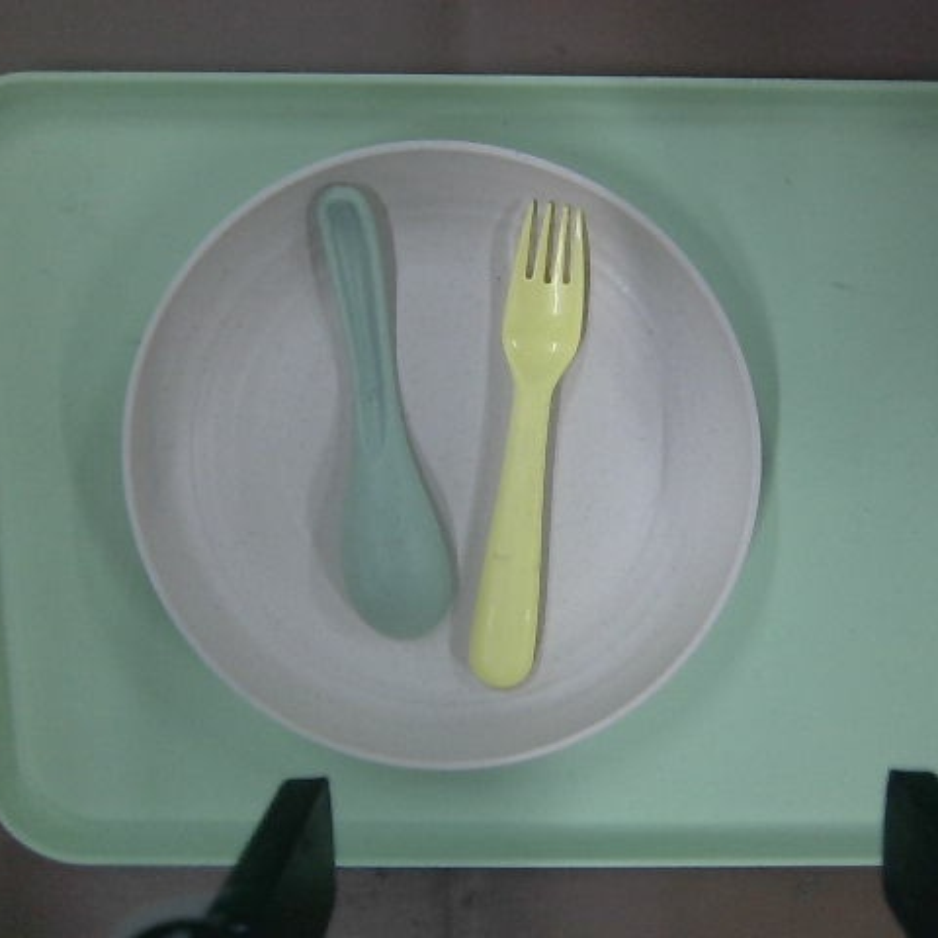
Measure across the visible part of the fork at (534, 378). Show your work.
Actual size ≈ 14.6 cm
Edge pixels: (491, 685), (560, 203)
Size in pixels = √((560 − 491)² + (685 − 203)²) = 487 px
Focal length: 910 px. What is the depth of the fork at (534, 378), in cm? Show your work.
Distance = focal length × actual size / size in pixels = 910 × 14.6 / 487 = 27.3 cm
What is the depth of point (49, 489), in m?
0.28
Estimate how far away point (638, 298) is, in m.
0.27
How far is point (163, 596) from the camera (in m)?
0.27
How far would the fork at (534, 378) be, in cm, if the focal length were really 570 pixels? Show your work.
Distance = focal length × actual size / size in pixels = 570 × 14.6 / 487 = 17.1 cm
